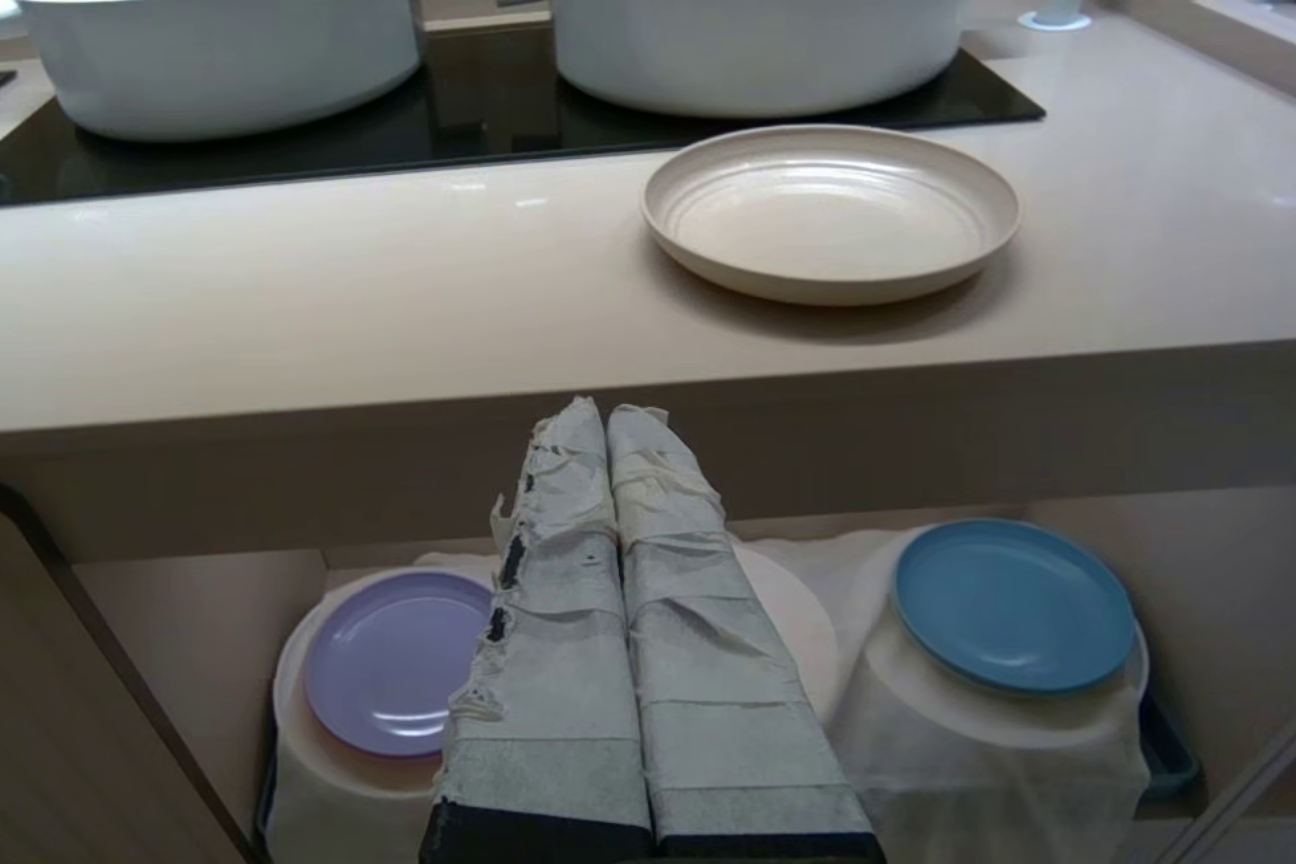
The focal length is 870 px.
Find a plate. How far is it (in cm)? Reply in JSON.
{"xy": [811, 214], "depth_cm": 51.6}
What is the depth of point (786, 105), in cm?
59.7
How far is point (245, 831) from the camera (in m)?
0.718
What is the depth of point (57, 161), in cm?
69.2
